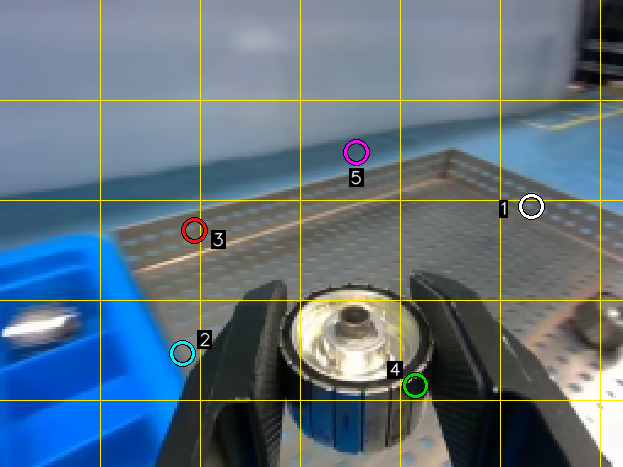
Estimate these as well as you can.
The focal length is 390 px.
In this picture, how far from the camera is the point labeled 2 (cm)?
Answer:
Approximately 25.1 cm.
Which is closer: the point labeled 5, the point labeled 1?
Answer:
The point labeled 1 is closer.
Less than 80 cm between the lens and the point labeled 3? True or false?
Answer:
true
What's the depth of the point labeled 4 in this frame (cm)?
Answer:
Around 7.4 cm.
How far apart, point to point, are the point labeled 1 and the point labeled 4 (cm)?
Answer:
They're about 43.5 cm apart.
